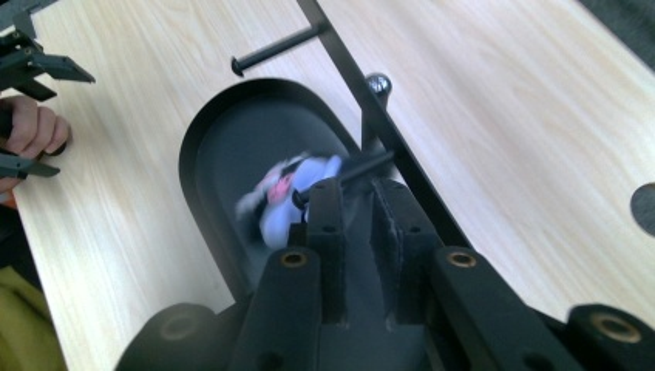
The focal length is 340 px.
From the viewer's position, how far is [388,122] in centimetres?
11.8

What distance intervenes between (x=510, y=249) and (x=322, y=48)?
0.870ft

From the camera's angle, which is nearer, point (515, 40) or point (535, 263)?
point (535, 263)

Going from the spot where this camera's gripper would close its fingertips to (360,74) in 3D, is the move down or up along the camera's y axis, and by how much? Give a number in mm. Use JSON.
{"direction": "up", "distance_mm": 47}

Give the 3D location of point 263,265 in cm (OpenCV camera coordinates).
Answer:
(-5.7, 7.2, 30.1)

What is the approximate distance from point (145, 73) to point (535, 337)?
1.369 ft

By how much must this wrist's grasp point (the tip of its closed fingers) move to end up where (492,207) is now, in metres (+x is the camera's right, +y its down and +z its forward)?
(0.137, 0.014, 0.184)

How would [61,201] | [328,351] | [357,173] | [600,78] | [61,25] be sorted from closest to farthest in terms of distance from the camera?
[357,173]
[328,351]
[600,78]
[61,201]
[61,25]

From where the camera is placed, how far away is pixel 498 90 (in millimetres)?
321

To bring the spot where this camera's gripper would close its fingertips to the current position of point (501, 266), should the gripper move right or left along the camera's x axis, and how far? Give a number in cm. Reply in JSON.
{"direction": "right", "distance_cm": 13.9}

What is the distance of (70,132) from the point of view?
0.357 metres

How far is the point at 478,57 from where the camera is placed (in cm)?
33.2

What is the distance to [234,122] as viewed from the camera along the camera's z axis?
33.8 cm

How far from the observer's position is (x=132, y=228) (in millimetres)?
324

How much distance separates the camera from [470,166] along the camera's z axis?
307 mm

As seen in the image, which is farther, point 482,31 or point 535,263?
point 482,31

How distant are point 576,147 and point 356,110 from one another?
0.203 m

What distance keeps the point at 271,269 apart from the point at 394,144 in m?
0.063

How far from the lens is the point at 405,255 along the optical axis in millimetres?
73

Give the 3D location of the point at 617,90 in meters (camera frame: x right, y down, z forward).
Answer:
(0.269, -0.088, 0.309)

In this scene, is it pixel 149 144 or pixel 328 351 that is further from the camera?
pixel 149 144

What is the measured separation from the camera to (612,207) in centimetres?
28.5

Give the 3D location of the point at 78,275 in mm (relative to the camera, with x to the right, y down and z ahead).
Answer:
(-237, 87, 317)

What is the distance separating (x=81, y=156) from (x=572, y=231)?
1.563ft

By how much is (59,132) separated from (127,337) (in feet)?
0.698

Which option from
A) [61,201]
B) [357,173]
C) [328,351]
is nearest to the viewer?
[357,173]

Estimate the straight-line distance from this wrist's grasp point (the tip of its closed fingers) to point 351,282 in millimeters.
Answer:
194
